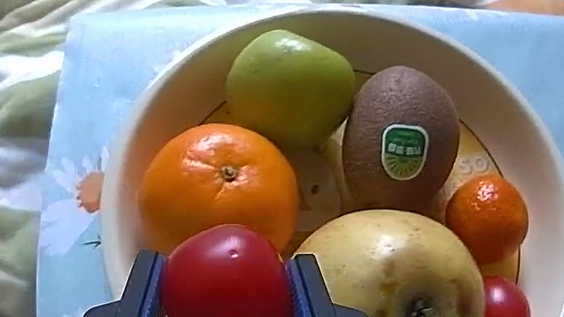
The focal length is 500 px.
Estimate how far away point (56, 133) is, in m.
0.235
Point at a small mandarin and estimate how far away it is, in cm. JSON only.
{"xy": [488, 217], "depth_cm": 17.4}
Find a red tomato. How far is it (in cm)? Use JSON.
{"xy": [227, 297], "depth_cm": 10.2}
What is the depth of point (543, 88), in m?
0.257
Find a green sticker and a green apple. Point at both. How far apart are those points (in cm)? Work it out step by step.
Green sticker: pixel (401, 139), depth ≈ 17.8 cm
Green apple: pixel (290, 86), depth ≈ 19.0 cm
Difference in the image plane ≈ 4.5 cm
Depth difference = 19.0 - 17.8 = 1.2 cm
Straight-line distance = √(difference in the image plane² + depth difference²) = √(4.5² + 1.2²) = 4.7 cm
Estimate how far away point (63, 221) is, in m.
0.211
